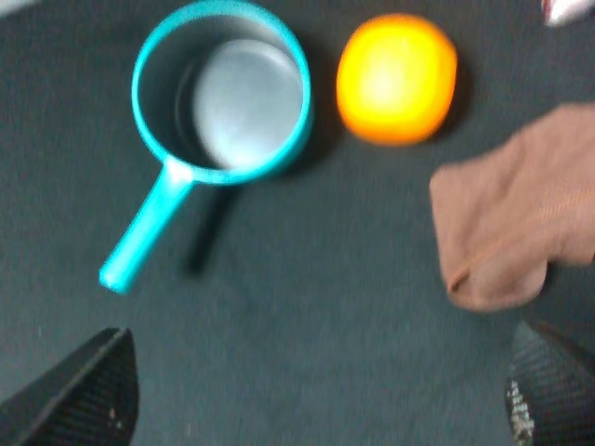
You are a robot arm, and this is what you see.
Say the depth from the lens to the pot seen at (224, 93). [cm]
41.3
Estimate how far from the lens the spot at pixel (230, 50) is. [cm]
41.1
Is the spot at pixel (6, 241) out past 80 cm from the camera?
No.
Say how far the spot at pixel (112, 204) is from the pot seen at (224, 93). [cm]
11.8
